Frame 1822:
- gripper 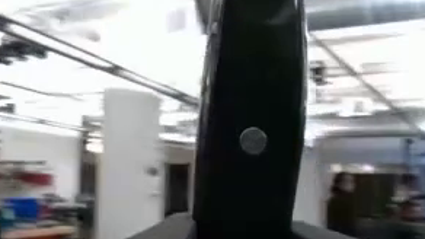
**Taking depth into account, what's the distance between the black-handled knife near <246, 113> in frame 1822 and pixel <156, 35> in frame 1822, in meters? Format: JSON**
{"value_m": 4.51}

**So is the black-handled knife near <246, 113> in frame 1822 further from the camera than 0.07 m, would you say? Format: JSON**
{"value": true}

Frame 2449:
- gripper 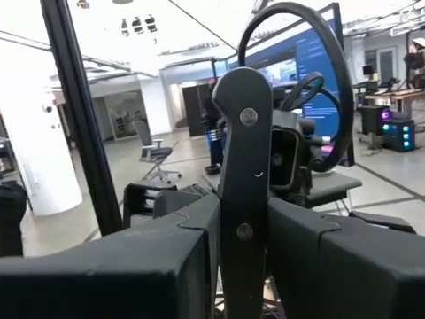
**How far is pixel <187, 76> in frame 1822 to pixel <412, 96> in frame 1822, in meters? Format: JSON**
{"value_m": 2.30}

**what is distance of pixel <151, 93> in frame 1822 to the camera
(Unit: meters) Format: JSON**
{"value_m": 4.70}

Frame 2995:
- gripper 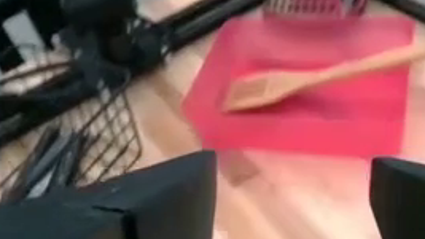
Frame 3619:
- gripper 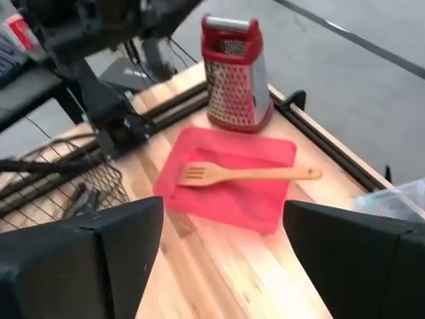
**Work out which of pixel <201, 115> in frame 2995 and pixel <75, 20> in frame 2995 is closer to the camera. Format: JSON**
{"value": "pixel <201, 115> in frame 2995"}

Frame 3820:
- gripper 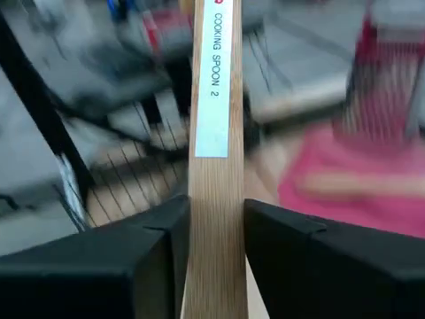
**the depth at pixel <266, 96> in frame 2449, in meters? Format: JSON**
{"value_m": 0.10}

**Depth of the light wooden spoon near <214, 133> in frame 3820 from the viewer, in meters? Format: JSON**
{"value_m": 0.11}

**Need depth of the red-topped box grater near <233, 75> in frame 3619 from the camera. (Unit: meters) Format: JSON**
{"value_m": 0.59}

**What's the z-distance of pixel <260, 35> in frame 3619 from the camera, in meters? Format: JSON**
{"value_m": 0.55}

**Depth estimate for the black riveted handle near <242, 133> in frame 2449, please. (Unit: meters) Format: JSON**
{"value_m": 0.10}

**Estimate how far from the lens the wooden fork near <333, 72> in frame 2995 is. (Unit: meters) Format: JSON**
{"value_m": 0.61}

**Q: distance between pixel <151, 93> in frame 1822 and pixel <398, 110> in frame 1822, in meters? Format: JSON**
{"value_m": 2.51}

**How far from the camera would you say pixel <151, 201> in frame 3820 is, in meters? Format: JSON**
{"value_m": 0.59}

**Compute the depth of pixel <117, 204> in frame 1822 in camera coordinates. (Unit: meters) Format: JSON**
{"value_m": 4.54}

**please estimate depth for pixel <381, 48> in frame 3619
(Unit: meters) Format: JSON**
{"value_m": 2.11}

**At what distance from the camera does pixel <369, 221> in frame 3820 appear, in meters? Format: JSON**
{"value_m": 0.49}

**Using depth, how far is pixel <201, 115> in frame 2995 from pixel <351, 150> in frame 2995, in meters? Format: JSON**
{"value_m": 0.18}

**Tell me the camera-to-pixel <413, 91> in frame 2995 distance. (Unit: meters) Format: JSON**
{"value_m": 0.62}

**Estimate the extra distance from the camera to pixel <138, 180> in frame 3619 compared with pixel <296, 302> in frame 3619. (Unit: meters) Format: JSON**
{"value_m": 0.20}

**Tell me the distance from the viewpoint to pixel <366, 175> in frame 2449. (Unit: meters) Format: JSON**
{"value_m": 3.77}

